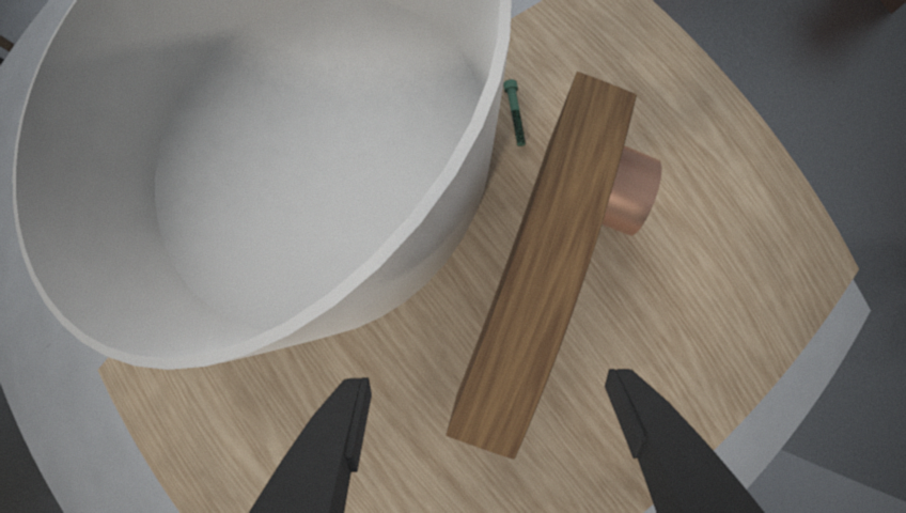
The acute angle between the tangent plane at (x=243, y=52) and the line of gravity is 90°.
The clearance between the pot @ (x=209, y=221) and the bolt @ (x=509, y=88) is 1.0 cm.
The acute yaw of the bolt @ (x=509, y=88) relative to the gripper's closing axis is 84°.
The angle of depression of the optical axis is 82°.
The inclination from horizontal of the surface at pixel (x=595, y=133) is 0°.
